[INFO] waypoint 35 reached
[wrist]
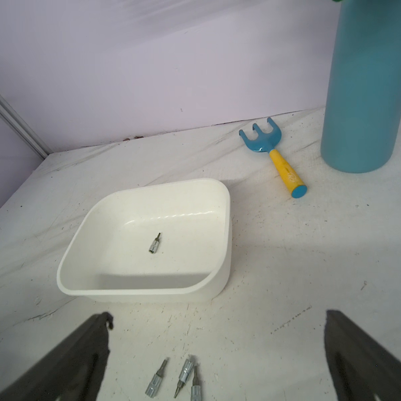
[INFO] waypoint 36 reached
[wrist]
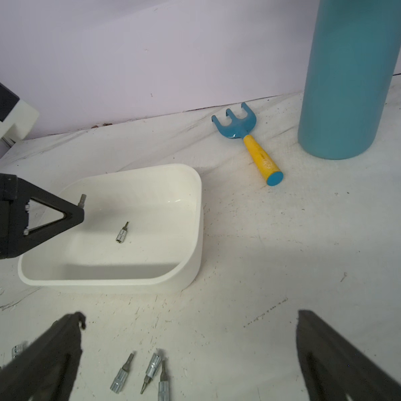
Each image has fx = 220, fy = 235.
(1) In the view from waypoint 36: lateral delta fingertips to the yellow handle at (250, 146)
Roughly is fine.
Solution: right by 10 cm
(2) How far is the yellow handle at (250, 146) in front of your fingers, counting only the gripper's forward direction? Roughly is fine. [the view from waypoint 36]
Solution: ~30 cm
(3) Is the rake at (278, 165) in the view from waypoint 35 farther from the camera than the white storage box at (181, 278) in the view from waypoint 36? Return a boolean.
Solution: true
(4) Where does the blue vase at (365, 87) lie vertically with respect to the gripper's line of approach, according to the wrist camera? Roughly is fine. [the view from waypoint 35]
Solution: up by 8 cm
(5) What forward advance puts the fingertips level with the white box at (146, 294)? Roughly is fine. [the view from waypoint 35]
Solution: ~11 cm
